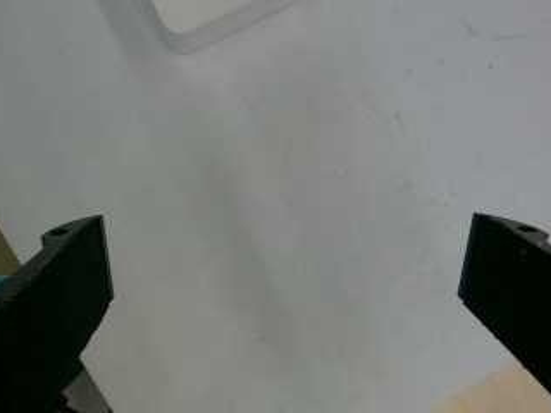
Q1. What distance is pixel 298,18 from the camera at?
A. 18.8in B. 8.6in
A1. B. 8.6in

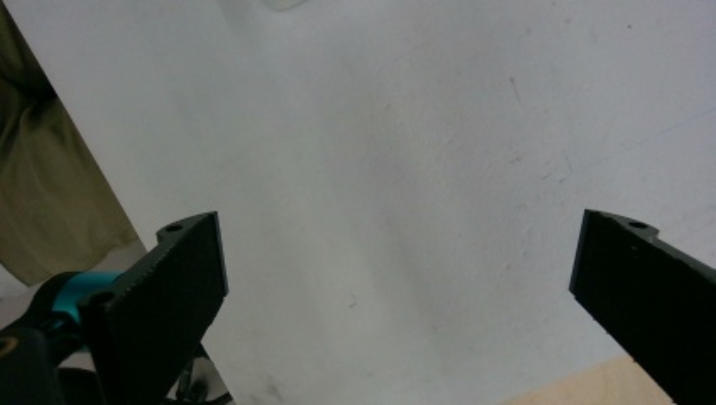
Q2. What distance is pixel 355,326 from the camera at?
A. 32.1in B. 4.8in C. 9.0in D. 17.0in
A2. C. 9.0in

